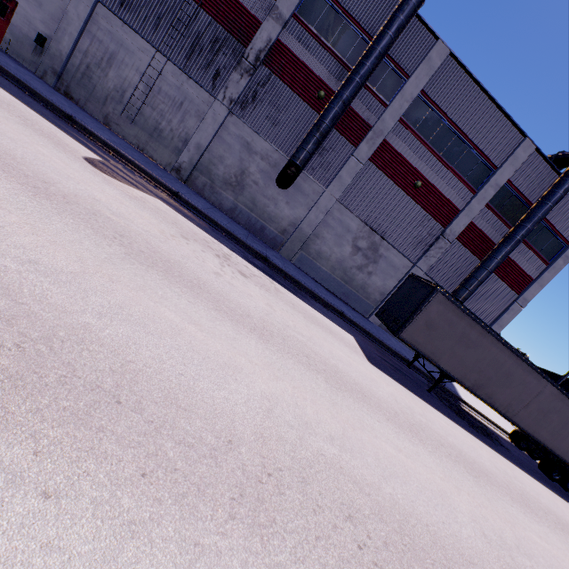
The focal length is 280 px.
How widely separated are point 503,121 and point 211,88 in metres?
17.6

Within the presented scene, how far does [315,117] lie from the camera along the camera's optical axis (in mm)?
16625

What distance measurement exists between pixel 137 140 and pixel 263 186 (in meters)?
7.60

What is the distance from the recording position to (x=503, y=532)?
236 inches

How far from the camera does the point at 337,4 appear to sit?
15.2 m

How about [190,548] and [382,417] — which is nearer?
[190,548]

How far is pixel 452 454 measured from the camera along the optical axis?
26.6 feet

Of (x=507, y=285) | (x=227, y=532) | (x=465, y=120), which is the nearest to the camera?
(x=227, y=532)

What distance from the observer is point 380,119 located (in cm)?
1669

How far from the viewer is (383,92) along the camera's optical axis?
653 inches

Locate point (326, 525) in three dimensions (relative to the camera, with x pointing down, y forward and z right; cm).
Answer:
(268, 315, 47)

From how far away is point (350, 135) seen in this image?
55.8ft

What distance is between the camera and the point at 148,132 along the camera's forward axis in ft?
53.4

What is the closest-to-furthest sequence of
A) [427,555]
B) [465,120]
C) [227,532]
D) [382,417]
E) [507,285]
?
[227,532]
[427,555]
[382,417]
[465,120]
[507,285]

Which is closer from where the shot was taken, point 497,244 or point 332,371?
point 332,371

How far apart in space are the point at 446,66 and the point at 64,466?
74.4 feet

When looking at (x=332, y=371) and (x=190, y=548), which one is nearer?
(x=190, y=548)

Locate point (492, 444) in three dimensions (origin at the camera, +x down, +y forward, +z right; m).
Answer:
(7.35, 13.04, 9.56)

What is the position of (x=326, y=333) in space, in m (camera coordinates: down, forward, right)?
(1.78, 10.27, 1.52)

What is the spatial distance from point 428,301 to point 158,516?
12.4 meters

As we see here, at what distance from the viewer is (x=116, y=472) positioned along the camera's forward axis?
226 centimetres

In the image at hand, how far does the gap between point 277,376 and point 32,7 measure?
870 inches

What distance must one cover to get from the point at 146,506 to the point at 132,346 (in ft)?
5.97
